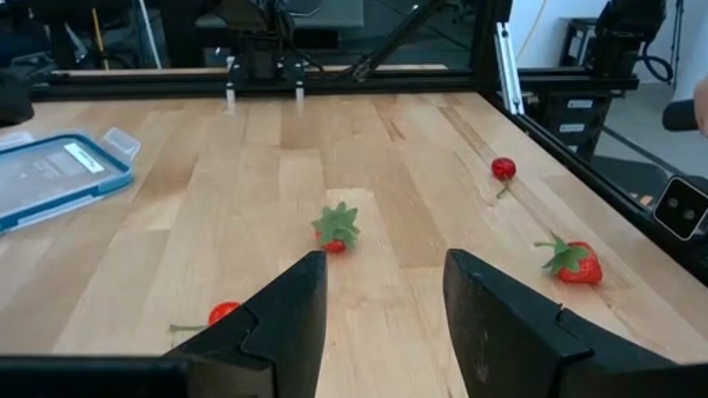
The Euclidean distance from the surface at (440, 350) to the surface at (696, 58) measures 3793 mm.
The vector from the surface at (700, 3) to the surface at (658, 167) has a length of 1440 mm.
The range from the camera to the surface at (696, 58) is 3100 mm.
